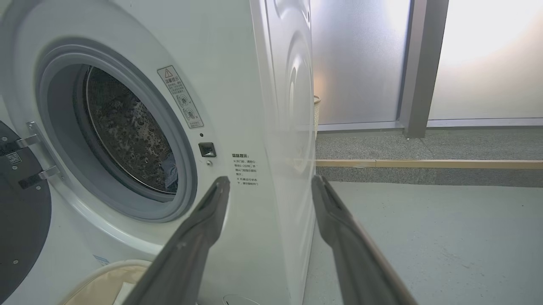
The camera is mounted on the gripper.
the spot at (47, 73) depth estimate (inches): 12.6
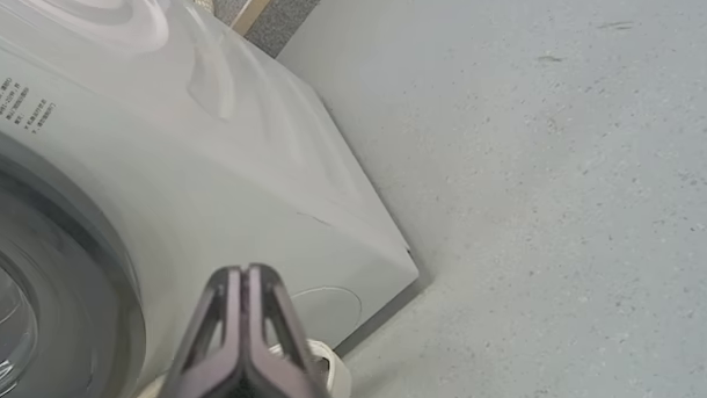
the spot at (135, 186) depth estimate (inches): 17.5
